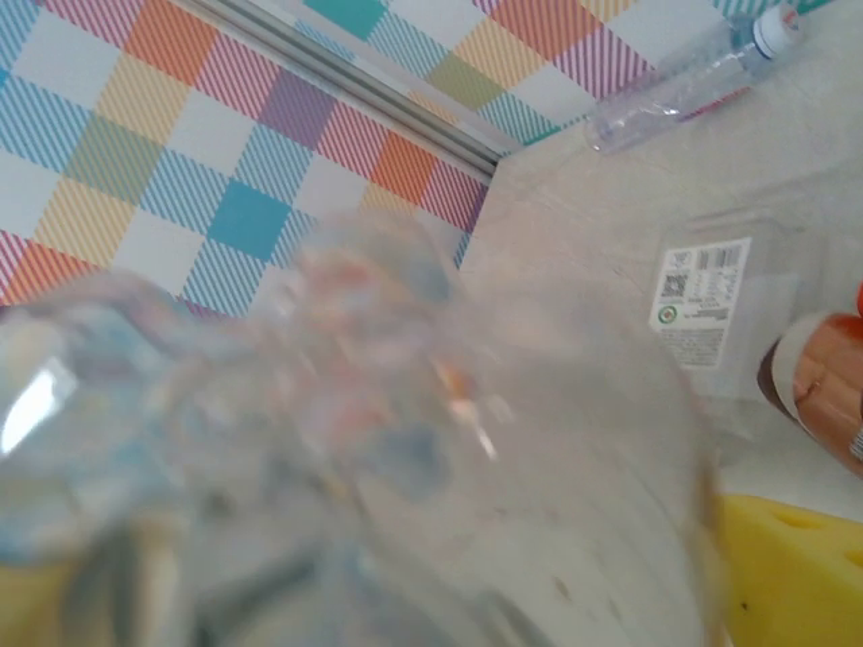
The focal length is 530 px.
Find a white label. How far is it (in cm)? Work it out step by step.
Pixel: (699, 276)
Edges: (680, 364), (708, 245)
Apparent size = sqrt((708 - 680)^2 + (364 - 245)^2) = 122 px
Real size: about 8.0 cm
Distance from the camera = focal length * real size / apparent size = 530 * 8.0 / 122 = 34.8 cm
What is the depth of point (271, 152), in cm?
73.0
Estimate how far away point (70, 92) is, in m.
0.629
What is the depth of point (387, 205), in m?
0.804
